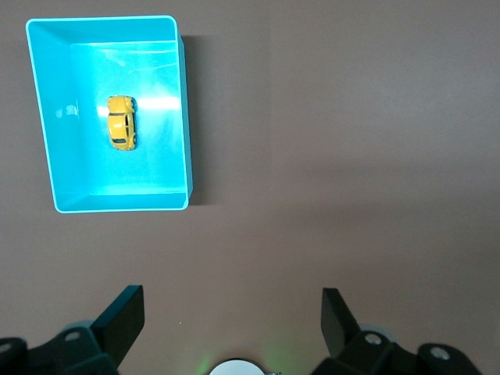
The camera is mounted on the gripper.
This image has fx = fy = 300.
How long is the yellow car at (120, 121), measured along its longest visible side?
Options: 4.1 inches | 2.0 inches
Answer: 4.1 inches
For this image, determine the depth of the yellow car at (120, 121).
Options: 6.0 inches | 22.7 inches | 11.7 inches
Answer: 22.7 inches
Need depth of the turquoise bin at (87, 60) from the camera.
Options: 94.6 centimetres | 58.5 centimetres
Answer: 58.5 centimetres
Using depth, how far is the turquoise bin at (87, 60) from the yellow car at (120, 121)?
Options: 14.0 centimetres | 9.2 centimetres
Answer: 14.0 centimetres
